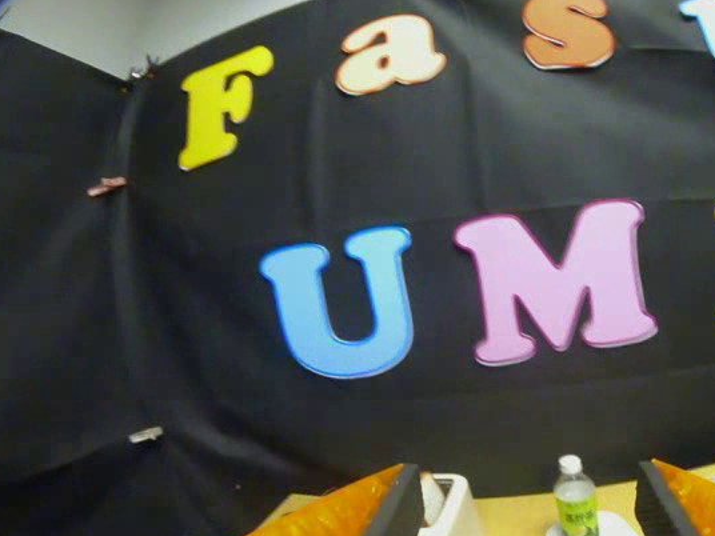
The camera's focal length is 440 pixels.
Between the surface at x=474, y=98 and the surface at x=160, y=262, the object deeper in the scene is the surface at x=160, y=262.
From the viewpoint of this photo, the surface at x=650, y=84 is 67.7 centimetres away.
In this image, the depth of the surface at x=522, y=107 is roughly 78.2 centimetres.
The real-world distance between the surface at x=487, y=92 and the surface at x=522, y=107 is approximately 8.2 centimetres.
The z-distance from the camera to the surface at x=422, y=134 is 86.1 centimetres.
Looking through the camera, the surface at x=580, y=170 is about 74.1 centimetres away.
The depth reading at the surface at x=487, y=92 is 80.7 centimetres.
